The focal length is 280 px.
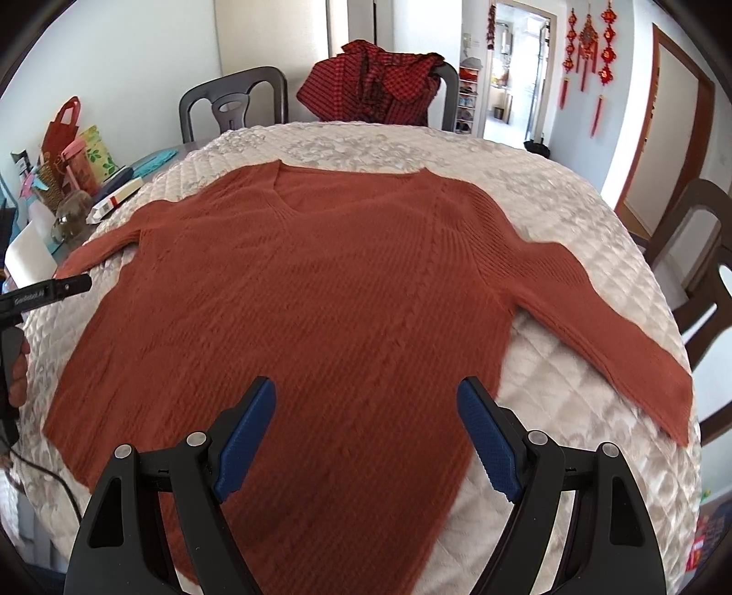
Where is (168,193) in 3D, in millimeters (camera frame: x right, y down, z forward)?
(-306, -181, 342)

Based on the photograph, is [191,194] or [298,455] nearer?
[298,455]

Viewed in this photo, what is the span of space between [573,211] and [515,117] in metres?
4.489

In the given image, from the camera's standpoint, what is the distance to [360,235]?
219 millimetres

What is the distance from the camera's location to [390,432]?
0.403ft

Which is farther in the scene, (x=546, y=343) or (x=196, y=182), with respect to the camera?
(x=196, y=182)

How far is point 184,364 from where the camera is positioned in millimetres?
143

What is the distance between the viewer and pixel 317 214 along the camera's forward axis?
0.799 feet

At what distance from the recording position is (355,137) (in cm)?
42.7

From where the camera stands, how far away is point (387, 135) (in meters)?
0.437

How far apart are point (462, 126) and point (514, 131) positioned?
5.225 feet

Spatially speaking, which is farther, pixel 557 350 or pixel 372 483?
pixel 557 350

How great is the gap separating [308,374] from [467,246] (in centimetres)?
15.0

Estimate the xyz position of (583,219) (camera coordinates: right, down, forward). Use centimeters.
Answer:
(28.5, -11.6, 26.8)

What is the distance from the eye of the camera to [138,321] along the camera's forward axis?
16.5 centimetres

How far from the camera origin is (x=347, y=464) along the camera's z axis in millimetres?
113

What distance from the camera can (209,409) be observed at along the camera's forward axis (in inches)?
5.00

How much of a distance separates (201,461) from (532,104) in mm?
3942

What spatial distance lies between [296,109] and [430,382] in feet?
3.079

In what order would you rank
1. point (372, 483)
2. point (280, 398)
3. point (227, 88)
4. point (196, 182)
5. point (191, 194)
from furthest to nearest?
point (227, 88), point (196, 182), point (191, 194), point (280, 398), point (372, 483)

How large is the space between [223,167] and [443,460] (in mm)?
481

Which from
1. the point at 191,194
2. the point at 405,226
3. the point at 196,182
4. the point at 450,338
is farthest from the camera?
the point at 196,182

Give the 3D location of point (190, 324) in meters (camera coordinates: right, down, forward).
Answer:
(-0.114, 0.010, 0.162)
